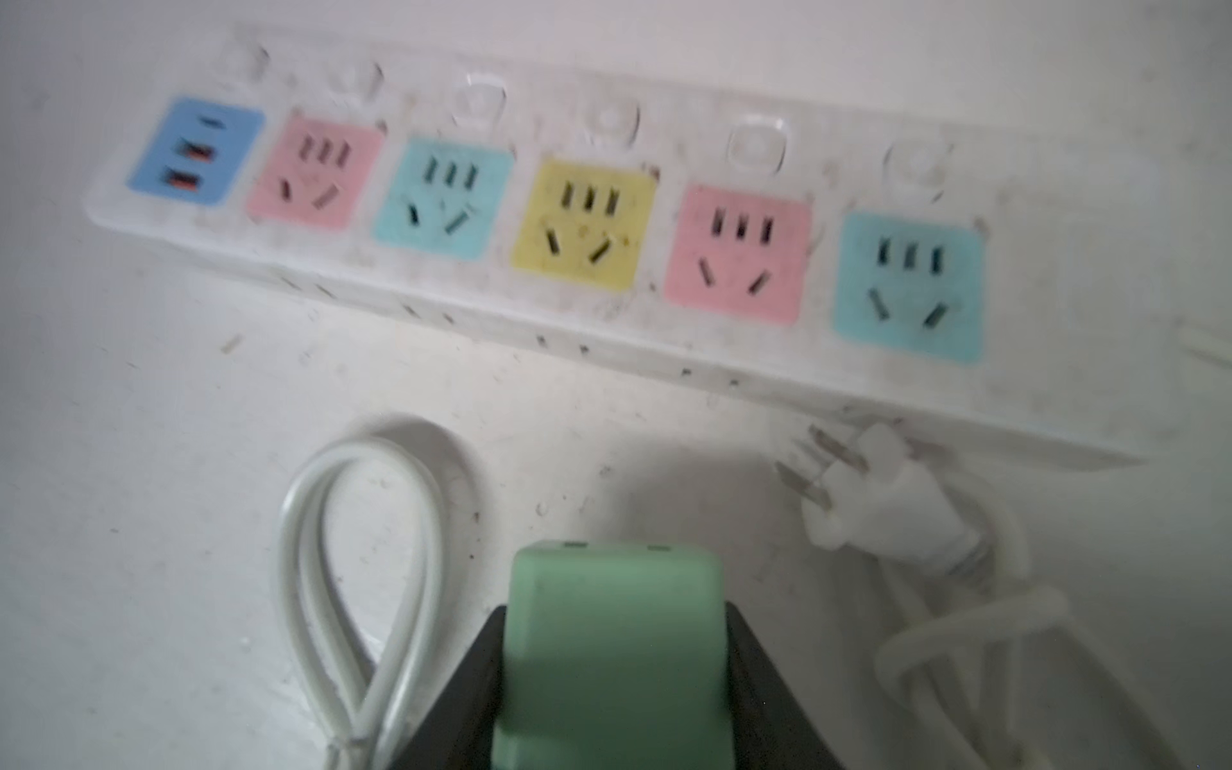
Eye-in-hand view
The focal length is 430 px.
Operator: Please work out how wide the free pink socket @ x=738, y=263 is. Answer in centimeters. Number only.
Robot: 3.4
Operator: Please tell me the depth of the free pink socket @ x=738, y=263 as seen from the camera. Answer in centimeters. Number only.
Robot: 11.1
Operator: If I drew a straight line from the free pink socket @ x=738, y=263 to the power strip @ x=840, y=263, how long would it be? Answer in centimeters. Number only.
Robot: 2.5
